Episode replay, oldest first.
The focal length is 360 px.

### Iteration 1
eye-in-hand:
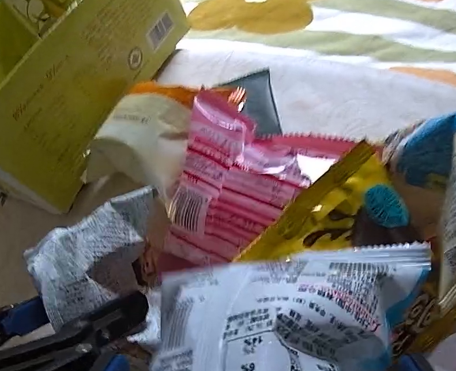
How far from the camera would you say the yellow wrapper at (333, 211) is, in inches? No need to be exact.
6
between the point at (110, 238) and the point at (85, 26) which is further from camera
point at (85, 26)
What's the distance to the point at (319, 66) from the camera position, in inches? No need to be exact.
11

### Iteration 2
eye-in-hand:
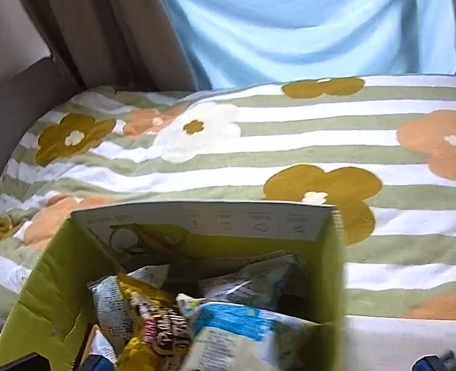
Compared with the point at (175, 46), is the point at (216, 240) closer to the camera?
Yep.
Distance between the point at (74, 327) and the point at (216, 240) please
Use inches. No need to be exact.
8
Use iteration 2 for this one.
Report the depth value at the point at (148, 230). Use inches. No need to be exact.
15
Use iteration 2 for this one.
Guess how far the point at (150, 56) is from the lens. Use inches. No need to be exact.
59

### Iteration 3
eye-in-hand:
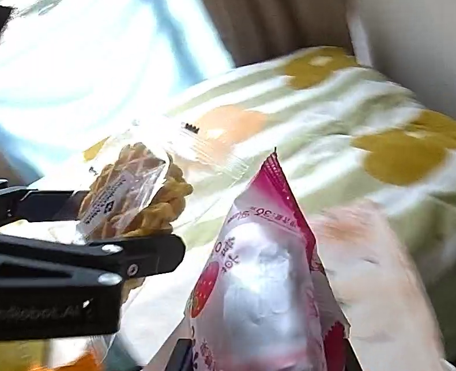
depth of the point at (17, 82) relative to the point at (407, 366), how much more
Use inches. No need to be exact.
46
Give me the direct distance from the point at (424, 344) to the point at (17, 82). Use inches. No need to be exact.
68

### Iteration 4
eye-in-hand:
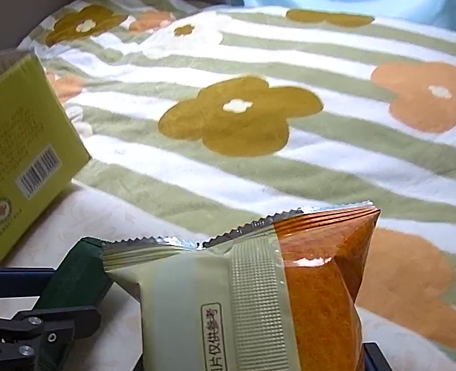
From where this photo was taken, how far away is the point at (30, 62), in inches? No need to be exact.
9
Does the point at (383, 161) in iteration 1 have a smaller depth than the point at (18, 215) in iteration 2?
Yep.
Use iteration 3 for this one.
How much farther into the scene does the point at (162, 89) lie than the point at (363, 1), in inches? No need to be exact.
17
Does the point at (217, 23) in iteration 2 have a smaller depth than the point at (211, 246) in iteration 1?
Nope.
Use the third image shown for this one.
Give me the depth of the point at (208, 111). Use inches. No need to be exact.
43
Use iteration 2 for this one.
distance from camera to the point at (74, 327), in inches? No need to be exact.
15
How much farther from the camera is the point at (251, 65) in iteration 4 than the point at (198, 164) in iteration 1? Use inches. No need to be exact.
24
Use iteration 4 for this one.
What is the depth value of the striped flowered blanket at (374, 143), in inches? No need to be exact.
22
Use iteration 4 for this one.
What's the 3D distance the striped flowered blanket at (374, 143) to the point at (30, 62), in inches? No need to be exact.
20
